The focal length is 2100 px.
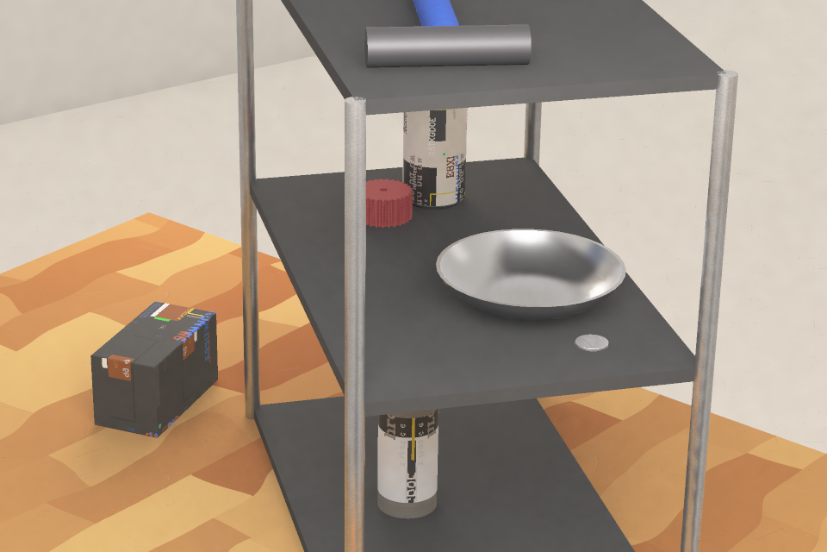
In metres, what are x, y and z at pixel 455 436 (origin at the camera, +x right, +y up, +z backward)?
(0.037, -0.143, -1.863)

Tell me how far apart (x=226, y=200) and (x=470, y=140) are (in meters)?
0.695

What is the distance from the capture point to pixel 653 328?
156.2 centimetres

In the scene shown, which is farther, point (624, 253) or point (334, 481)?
point (624, 253)

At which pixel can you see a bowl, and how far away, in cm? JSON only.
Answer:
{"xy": [531, 272], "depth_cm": 163.8}

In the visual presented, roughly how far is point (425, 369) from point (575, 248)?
8.15 inches

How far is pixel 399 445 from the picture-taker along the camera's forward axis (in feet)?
5.603

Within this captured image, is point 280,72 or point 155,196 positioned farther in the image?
point 280,72

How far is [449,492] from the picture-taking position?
1.774 metres

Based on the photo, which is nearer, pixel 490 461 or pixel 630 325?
pixel 630 325

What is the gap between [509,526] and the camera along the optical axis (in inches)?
67.97

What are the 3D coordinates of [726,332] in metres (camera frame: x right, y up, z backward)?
(0.624, -0.112, -4.182)

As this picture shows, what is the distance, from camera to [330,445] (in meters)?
1.846

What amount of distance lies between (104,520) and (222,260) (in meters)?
0.531

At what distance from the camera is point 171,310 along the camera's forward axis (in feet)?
6.403

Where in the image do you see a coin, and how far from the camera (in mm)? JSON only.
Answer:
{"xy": [592, 342], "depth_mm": 1534}

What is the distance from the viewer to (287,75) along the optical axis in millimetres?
5554

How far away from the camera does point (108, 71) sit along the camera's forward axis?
209.66 inches

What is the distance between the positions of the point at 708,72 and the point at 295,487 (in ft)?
1.862
